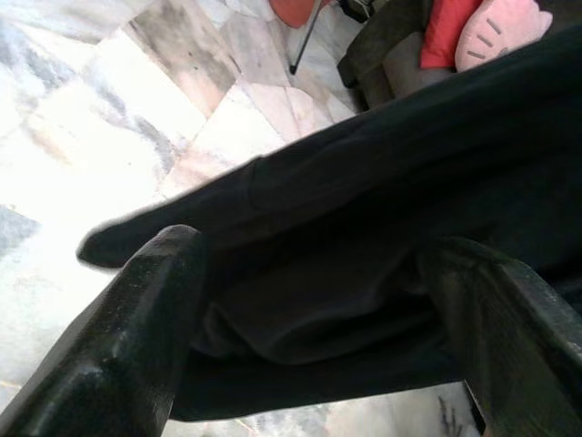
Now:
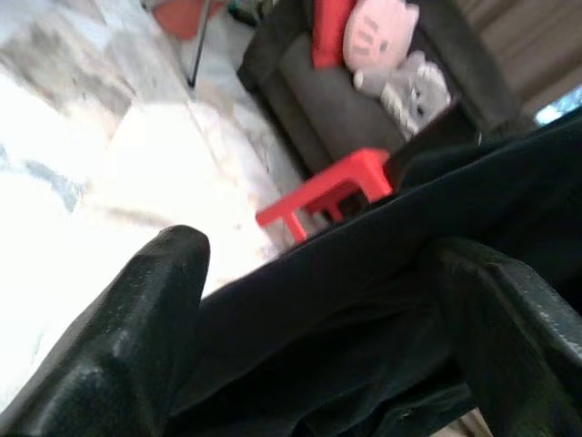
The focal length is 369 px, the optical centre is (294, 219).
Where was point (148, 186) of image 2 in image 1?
[238, 161]
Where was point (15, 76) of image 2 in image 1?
[142, 44]
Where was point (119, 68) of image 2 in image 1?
[230, 47]
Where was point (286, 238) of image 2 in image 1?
hidden
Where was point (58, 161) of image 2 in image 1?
[164, 124]
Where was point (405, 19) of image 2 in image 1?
[534, 24]
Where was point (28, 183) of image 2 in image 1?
[137, 140]
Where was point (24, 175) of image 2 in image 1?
[135, 134]
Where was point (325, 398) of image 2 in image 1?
moved
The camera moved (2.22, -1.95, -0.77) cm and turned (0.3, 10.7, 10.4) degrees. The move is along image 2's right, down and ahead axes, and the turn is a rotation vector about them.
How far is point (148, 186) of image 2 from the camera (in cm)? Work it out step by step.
Same point in image 1: (238, 161)
Lens distortion: small
Without the rotation = (238, 161) rotated by (-0.3, -10.7, -10.4) degrees = (155, 178)
Disparity in y = 178 - 186 = -8 px, too small to triangulate
Depth ~ 99.3 cm
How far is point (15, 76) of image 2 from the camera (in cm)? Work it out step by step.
Same point in image 1: (142, 44)
Lens distortion: small
Without the rotation = (142, 44) rotated by (-0.3, -10.7, -10.4) degrees = (21, 67)
Disparity in y = 67 - 76 = -9 px, too small to triangulate
Depth ~ 86.4 cm
